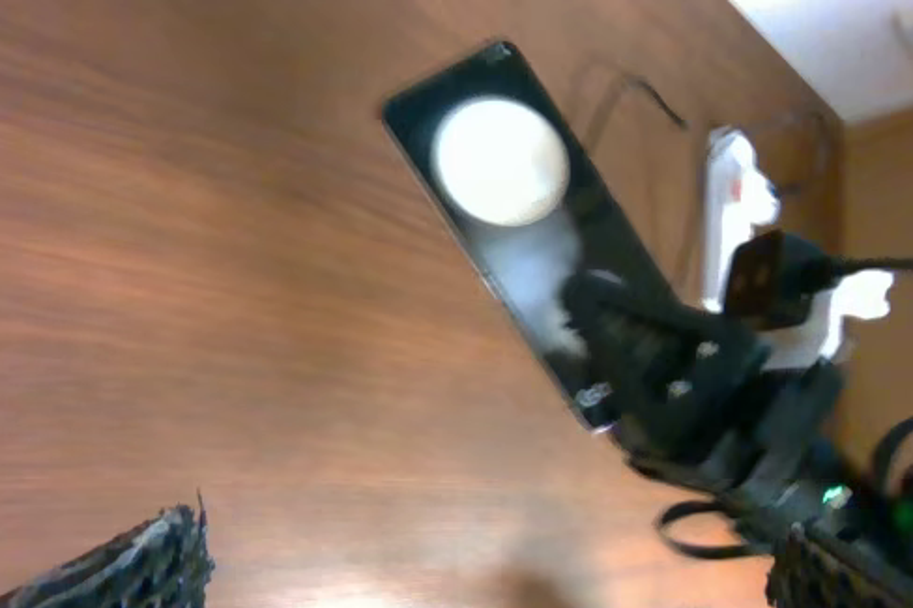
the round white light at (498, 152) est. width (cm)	5.6
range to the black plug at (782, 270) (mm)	275
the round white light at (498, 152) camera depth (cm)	25.0
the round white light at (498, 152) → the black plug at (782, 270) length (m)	0.139
